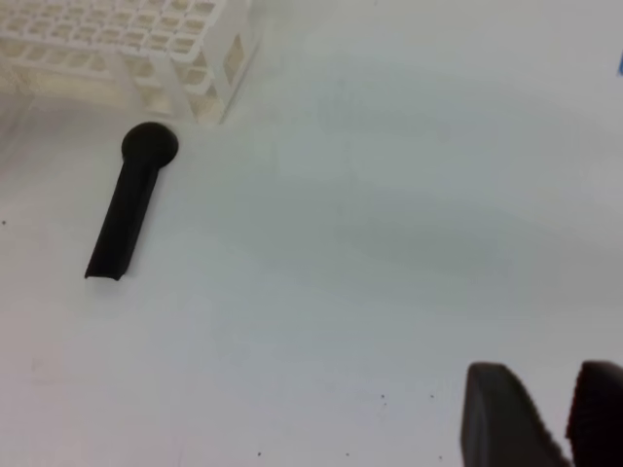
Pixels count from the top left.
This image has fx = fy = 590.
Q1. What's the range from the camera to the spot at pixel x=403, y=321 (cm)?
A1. Approx. 38.4 cm

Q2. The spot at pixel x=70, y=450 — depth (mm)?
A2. Approx. 363 mm

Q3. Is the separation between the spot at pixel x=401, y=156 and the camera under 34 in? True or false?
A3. True

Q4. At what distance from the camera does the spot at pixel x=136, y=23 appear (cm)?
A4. Approx. 44.0 cm

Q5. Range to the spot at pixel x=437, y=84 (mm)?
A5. Approx. 467 mm

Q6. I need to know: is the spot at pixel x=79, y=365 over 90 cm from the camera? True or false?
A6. False

